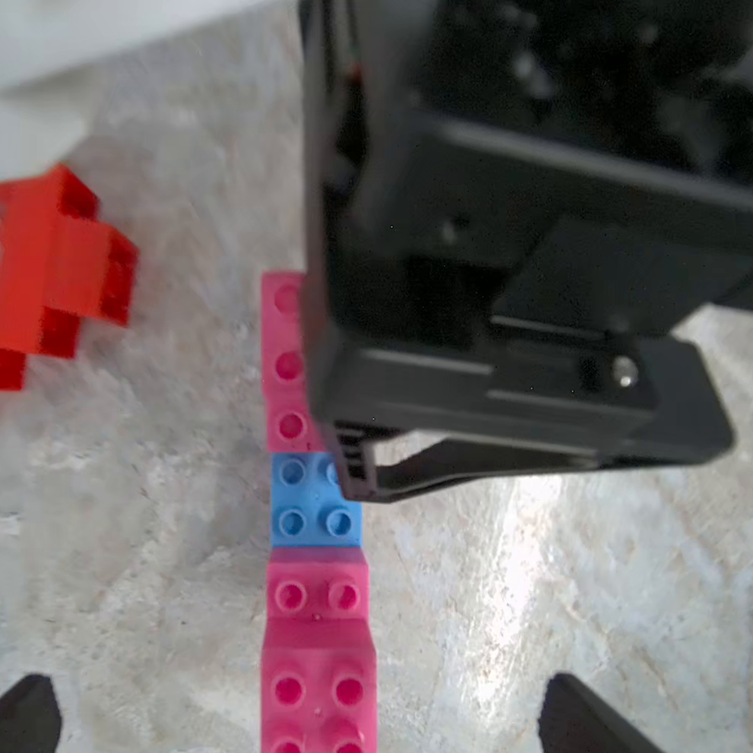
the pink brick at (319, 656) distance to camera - 13.7 centimetres
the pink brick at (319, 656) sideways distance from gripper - right by 0.5 centimetres
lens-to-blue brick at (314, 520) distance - 17.2 centimetres
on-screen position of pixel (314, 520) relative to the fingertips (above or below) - above
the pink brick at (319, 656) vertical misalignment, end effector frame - down by 3.1 centimetres
